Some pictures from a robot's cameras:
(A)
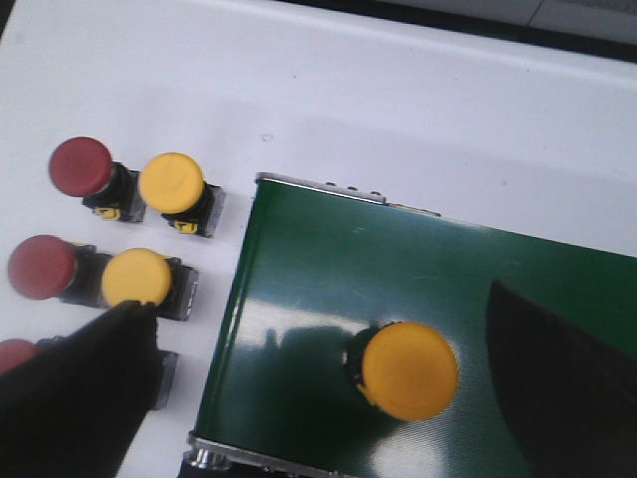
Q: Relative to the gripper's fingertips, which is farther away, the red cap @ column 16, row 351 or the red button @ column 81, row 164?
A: The red button.
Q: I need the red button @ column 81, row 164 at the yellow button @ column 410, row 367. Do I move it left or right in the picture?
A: Right.
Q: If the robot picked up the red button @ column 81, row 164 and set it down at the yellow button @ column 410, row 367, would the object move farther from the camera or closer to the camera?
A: Closer.
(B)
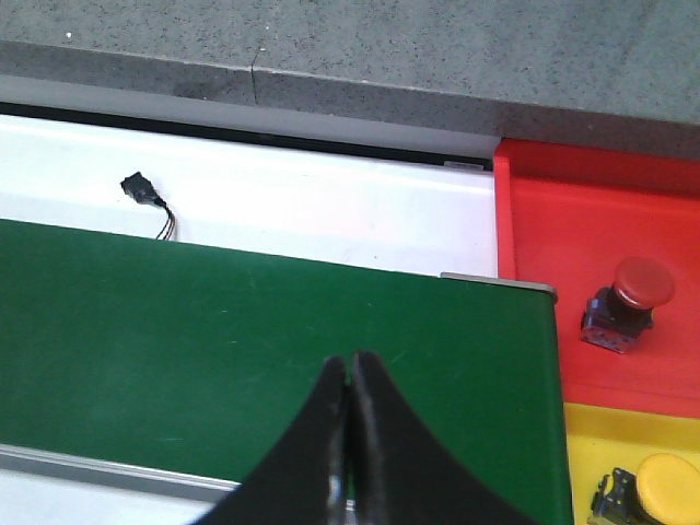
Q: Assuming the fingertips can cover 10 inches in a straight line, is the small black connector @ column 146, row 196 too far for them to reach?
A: Yes.
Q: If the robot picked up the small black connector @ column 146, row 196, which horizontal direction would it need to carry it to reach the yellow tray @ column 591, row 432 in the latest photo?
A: Right.
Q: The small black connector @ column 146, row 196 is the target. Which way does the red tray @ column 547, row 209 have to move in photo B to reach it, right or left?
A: Left.
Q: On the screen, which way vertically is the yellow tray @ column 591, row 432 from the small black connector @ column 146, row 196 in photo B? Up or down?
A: Down.
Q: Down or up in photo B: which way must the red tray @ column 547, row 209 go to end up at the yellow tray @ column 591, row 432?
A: Down.
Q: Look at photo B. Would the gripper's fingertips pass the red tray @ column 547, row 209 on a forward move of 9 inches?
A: No.
